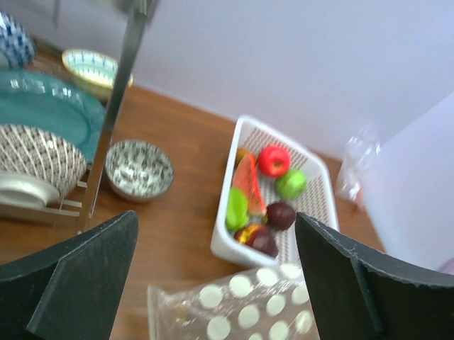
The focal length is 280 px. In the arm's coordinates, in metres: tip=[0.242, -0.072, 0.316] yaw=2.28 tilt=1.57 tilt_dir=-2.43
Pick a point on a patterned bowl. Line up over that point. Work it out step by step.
Patterned bowl: at (139, 169)
Where the gripper would land: (104, 334)
Error right in the image ≈ -0.017 m, ignoring height (the point only appears right of the landing spot because of the viewpoint)
Error up in the image ≈ 0.267 m
Image right, in the arm's axes = (cos(yaw), sin(yaw)) = (cos(2.28), sin(2.28)) = (-0.651, 0.759)
Image up, in the arm's axes = (-sin(yaw), cos(yaw)) = (-0.759, -0.651)
Move = error right × image right + error up × image up = -0.017 × (-0.651, 0.759) + 0.267 × (-0.759, -0.651) = (-0.192, -0.187) m
New position = tip + move = (0.242, -0.072) + (-0.192, -0.187) = (0.050, -0.259) m
Distance to move = √((-0.192)² + (-0.187)²) = 0.268 m
Lined up already (within 0.02 m)? 0.268 ≥ 0.02, so no
